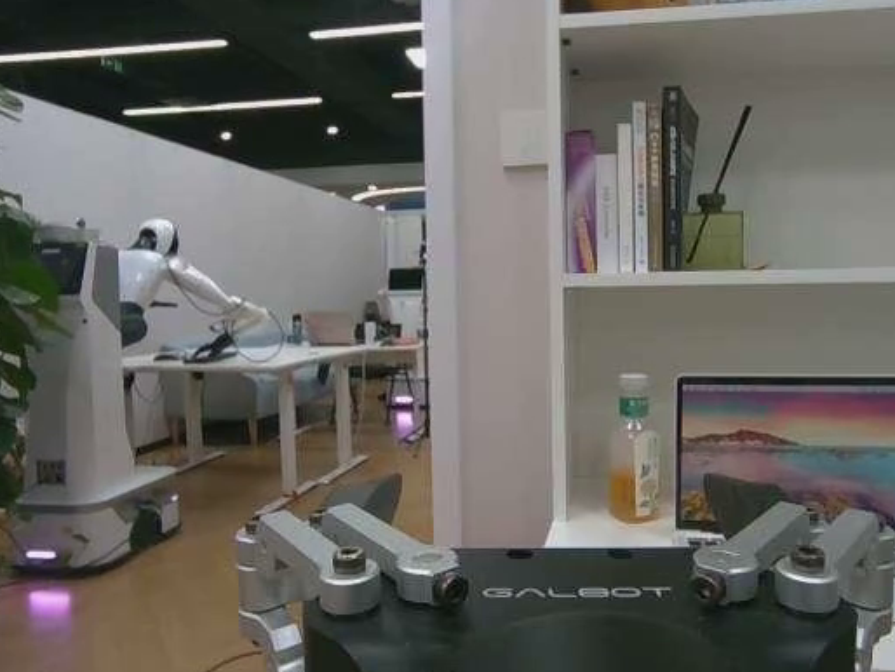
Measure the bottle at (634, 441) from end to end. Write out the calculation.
Real size ≈ 20.0 cm
Endpoints: (634, 375), (634, 521)
Size in the image = 521 - 375 = 146 px
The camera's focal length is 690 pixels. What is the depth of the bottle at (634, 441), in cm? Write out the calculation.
Depth = focal length × real size / size in the image = 690 × 20.0 / 146 = 94.5 cm
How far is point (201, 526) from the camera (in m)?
3.147
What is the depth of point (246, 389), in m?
4.639
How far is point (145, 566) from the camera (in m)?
2.681
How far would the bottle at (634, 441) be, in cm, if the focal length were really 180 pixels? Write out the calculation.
Depth = focal length × real size / size in the image = 180 × 20.0 / 146 = 24.7 cm
